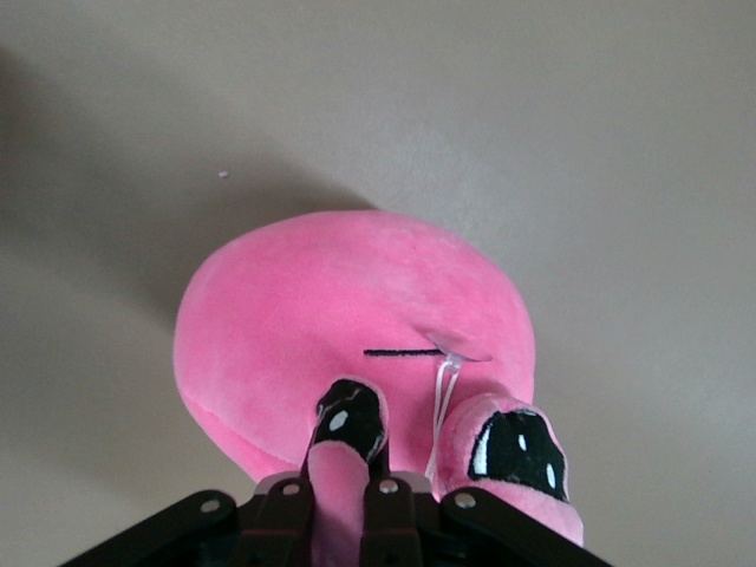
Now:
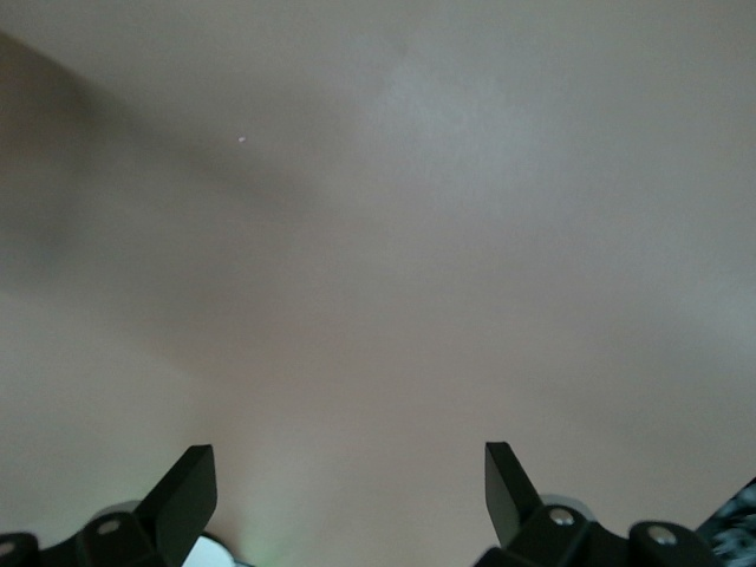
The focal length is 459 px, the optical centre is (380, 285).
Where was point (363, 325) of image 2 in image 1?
hidden
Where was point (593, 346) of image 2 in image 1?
[639, 458]
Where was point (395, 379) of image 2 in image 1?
hidden
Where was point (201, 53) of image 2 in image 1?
[172, 52]
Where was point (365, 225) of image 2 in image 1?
hidden
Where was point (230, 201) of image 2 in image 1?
[194, 258]
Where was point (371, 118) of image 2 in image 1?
[398, 161]
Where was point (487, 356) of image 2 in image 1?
hidden
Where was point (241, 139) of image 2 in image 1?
[218, 175]
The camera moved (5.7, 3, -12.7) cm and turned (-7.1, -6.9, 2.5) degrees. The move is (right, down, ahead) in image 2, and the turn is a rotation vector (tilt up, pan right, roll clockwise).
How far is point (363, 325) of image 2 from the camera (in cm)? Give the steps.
Same point in image 1: hidden, so can't triangulate
Depth by eye: about 53.7 cm
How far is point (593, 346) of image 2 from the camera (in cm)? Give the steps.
Same point in image 1: (639, 458)
Lens distortion: small
Without the rotation = (639, 458) rotated by (7.1, 6.9, -2.5) degrees = (712, 394)
Disparity in x = 712 - 593 = 119 px
Pixels from centre = 712 - 380 = 332 px
Depth = (focal length * move right - pixels from centre * move ahead) / disparity = (459 * 5.7 - 332 * (-12.7)) / 119 = (2616.3 - (-4216.4)) / 119 = 6832.7 / 119 = 57.4 cm
